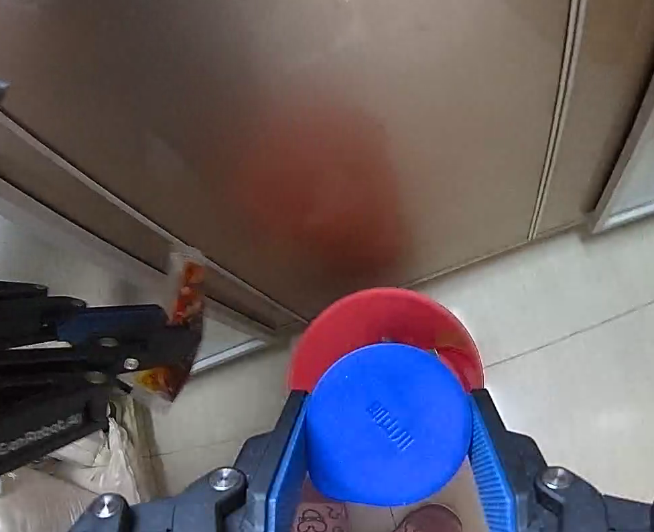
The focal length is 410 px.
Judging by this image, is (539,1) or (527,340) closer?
(539,1)

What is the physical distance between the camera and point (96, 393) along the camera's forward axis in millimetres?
115

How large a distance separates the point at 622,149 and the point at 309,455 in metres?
0.481

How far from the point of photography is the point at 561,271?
58.3 centimetres

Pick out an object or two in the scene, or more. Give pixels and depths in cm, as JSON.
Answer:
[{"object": "blue cap", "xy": [387, 425], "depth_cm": 9.2}, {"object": "red bin", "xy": [380, 318], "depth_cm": 48.1}, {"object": "sachet", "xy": [183, 300], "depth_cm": 16.5}]

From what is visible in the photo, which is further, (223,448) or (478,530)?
(223,448)

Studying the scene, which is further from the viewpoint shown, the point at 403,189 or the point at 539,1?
the point at 403,189

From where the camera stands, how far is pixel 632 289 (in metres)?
0.528

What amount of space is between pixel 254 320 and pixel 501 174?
391 mm

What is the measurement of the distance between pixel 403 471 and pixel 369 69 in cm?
24.2

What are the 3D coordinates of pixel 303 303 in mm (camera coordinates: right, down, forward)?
(-34, 53, 581)

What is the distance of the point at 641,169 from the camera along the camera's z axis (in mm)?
388

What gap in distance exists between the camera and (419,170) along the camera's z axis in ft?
1.187

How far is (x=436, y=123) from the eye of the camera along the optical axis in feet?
1.012

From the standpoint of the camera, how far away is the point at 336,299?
1.957ft

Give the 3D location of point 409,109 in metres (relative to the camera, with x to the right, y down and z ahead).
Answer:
(0.058, -0.119, 0.289)

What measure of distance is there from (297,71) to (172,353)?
18.2 centimetres

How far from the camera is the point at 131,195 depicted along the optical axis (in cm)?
29.7
